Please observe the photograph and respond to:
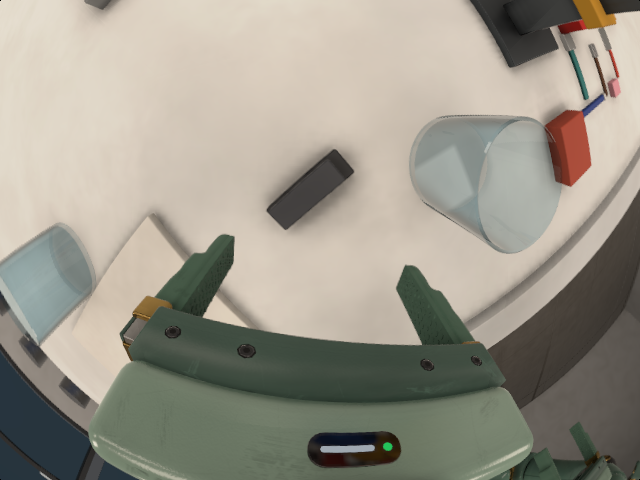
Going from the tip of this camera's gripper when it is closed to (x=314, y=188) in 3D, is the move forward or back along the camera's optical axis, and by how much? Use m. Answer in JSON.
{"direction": "forward", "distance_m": 0.035}

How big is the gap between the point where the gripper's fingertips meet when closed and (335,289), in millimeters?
112

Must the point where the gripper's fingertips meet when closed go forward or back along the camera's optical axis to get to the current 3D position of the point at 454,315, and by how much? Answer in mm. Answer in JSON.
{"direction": "back", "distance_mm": 47}

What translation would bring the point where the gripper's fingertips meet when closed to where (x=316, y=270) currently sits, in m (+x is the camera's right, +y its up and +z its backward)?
(-0.004, -0.016, -0.094)

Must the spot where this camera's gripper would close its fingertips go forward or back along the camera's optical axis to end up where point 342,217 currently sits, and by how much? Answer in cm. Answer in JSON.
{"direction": "forward", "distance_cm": 7.1}

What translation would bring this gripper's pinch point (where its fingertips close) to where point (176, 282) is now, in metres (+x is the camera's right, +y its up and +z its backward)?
(-0.061, -0.002, 0.064)

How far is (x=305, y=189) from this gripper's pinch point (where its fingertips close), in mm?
67

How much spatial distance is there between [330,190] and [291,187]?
34 millimetres

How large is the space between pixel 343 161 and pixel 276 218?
72mm

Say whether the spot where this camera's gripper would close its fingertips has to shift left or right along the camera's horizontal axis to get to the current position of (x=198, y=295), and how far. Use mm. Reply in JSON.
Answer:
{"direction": "left", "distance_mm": 53}

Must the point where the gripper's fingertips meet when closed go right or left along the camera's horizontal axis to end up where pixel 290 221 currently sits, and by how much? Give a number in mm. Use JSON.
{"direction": "left", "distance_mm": 25}

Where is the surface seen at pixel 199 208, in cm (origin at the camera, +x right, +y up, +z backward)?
(-11.9, 3.1, -21.5)

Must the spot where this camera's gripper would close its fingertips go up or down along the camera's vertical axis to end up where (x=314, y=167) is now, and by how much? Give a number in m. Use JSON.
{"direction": "up", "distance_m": 0.075}

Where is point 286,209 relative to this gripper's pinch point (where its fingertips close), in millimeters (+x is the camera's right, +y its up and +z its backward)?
(-27, 41, -42)

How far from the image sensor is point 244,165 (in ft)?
0.659

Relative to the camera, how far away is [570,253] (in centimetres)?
22.8

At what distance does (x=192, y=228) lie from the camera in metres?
0.223

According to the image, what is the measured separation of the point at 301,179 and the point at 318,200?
0.076ft

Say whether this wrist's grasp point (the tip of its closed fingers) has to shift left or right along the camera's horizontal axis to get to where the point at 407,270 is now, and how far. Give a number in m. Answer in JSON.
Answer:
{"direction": "right", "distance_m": 0.056}

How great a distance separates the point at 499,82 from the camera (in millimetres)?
163
